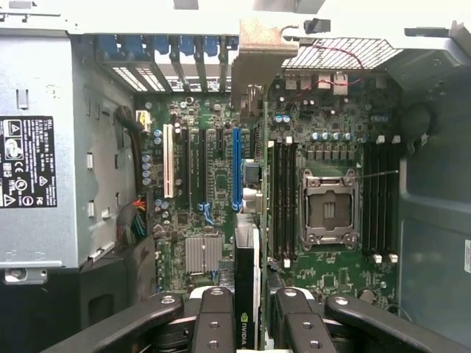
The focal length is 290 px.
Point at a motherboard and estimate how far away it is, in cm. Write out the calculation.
Pixel: (329, 201)
Edge pixels: (150, 192), (397, 192)
Size in the image = 397 - 150 = 247 px
Real size: about 30.8 cm
Distance from the camera = focal length * real size / size in the image = 290 * 30.8 / 247 = 36.2 cm
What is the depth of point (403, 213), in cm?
36.0
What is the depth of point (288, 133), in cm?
35.4
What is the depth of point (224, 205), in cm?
35.6
